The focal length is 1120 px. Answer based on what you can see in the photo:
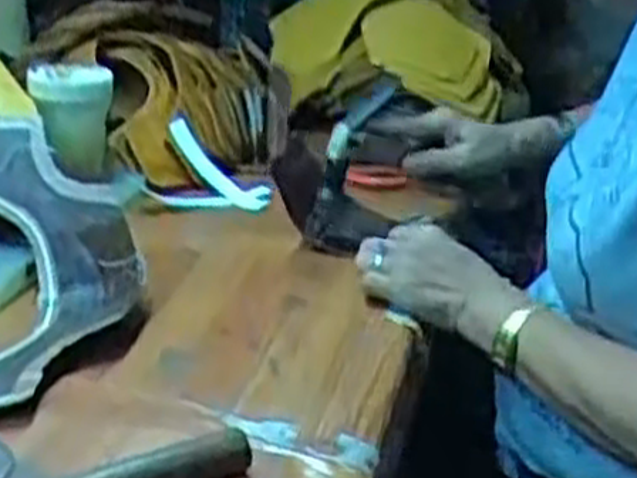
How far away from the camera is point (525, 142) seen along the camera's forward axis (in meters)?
0.986

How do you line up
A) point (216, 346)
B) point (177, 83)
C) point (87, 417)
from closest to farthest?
point (87, 417) → point (216, 346) → point (177, 83)

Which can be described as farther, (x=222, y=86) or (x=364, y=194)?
(x=222, y=86)

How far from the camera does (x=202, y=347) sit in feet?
2.726

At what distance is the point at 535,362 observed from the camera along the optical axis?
77.6 cm

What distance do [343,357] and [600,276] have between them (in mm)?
183

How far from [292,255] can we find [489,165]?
19.5 cm

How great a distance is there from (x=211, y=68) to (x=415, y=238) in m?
0.583

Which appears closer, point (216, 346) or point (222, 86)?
point (216, 346)

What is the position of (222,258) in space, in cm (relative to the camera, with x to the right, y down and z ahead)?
(-8.1, 1.6, 94.7)

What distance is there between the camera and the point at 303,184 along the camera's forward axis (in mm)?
941

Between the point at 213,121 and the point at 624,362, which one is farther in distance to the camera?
the point at 213,121

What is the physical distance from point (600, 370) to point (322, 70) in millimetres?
813

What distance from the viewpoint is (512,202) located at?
1.099 m

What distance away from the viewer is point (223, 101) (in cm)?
130.2

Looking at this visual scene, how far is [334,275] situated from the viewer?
979 mm

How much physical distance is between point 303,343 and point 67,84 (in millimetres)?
406

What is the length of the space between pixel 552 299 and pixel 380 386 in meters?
0.172

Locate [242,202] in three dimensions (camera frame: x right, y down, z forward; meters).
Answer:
(-0.076, -0.036, 1.107)

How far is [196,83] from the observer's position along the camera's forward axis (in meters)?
1.301

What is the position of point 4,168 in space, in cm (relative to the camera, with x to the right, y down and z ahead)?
(-26.2, -5.9, 92.9)

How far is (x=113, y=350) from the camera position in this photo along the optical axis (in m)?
0.797

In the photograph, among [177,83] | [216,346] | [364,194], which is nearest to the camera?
[216,346]
